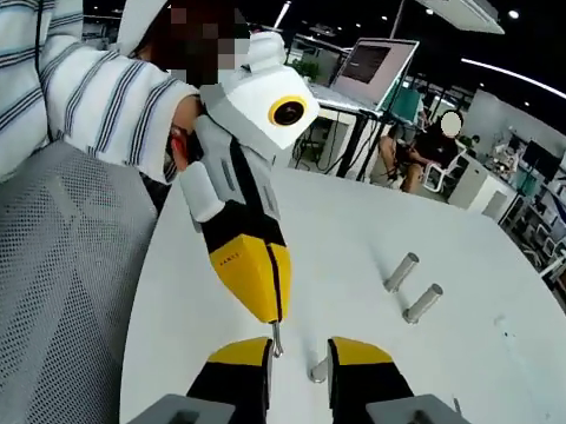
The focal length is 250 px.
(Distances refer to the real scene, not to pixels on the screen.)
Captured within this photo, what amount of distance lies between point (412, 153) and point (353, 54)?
1.56 meters

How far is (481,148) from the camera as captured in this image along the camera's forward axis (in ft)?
12.88

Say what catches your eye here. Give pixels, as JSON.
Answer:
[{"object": "cotter pin", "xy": [276, 343]}, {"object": "mesh chair", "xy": [35, 293]}]

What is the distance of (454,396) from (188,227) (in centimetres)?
42.5

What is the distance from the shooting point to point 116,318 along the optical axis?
0.22 metres

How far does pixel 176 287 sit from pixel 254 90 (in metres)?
0.21

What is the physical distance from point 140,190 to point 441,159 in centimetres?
247.1

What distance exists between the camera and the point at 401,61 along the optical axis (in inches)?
20.24

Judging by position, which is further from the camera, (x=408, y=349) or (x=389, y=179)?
(x=389, y=179)

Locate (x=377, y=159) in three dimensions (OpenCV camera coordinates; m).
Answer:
(0.901, -0.511, 2.230)

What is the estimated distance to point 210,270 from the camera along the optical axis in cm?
28.2

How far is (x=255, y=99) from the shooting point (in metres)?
0.15

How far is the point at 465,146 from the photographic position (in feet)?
10.13

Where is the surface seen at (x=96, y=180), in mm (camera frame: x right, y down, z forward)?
(-217, -40, 230)

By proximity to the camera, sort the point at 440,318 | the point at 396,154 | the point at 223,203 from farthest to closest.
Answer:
the point at 396,154
the point at 440,318
the point at 223,203

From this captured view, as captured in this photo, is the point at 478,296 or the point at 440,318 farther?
the point at 478,296

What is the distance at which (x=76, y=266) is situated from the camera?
0.594 ft

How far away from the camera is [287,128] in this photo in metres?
0.18
